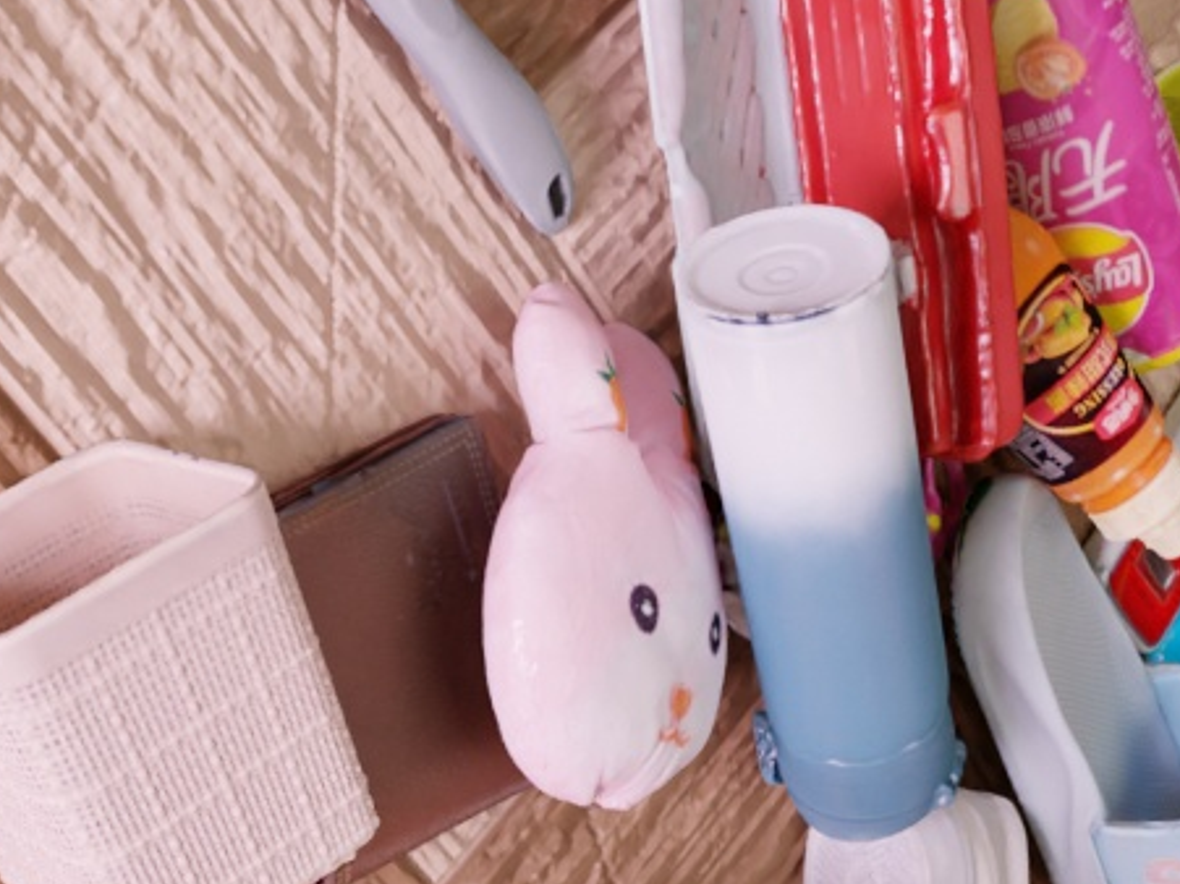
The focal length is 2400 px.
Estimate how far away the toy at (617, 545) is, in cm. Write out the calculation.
Opposite edges: (584, 298), (584, 807)
True size across the view ≈ 15.6 cm
Apparent size = 807 − 298 = 509 px
Depth = focal length × true size / apparent size = 2400 × 15.6 / 509 = 73.6 cm
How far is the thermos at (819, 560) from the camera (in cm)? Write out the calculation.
Opposite edges: (775, 207), (863, 841)
True size across the view ≈ 20.2 cm
Apparent size = √((863 − 775)² + (841 − 207)²) = 640 px
Depth = focal length × true size / apparent size = 2400 × 20.2 / 640 = 75.8 cm
